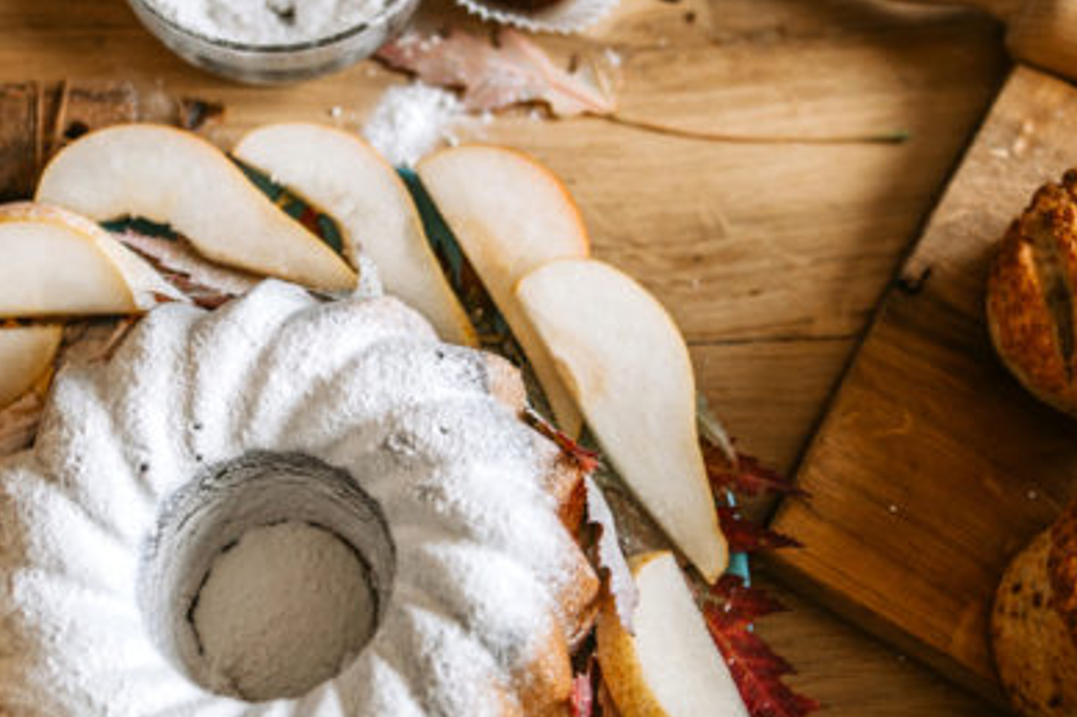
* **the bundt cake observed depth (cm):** 55.7
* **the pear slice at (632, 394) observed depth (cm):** 60.0
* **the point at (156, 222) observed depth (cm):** 62.4
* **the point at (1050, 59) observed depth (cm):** 66.1
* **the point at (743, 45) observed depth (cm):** 69.4
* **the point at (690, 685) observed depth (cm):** 54.8
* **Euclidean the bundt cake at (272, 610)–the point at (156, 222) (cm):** 14.3
